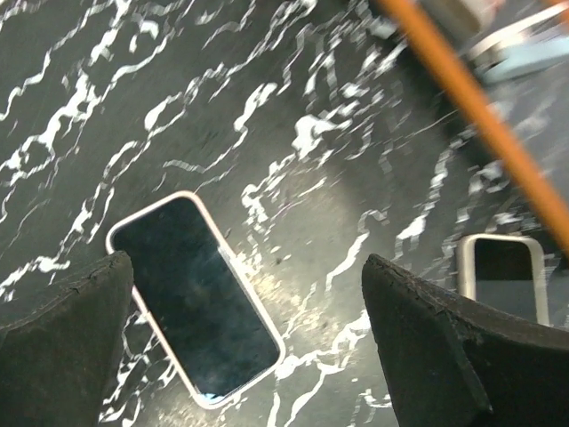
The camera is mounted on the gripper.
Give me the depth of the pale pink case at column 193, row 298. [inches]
11.2
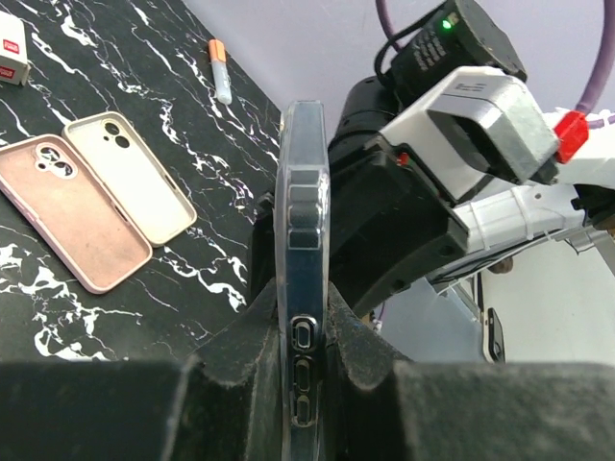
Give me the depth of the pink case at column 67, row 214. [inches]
14.8
